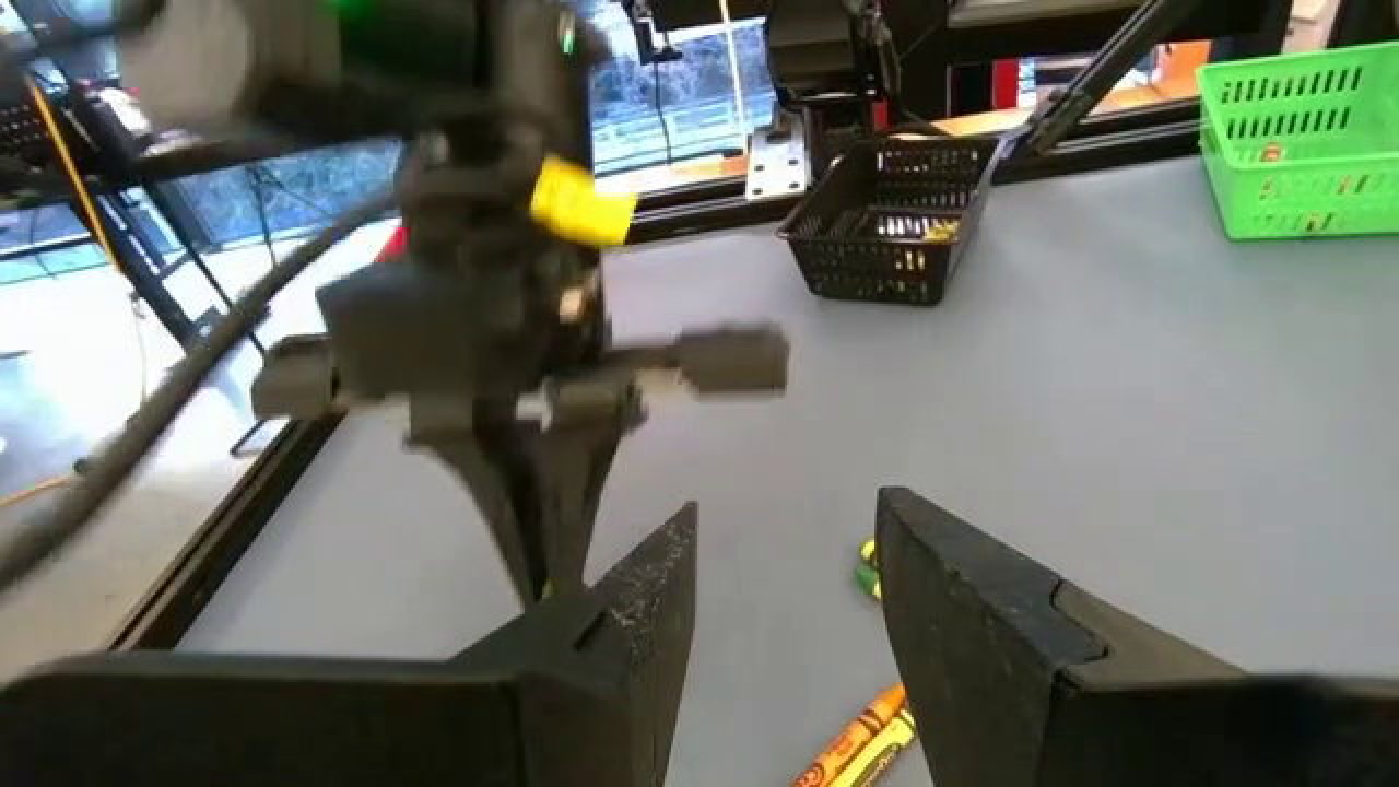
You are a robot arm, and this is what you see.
### position of the yellow tag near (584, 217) wrt camera, x right, y down, z forward, units centimeters?
[-3.7, -5.6, 21.8]

### Compute the position of the orange crayon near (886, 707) relative to the camera in centimeters. Axis convention: x right, y down, z forward.
[6.2, 10.6, 24.2]

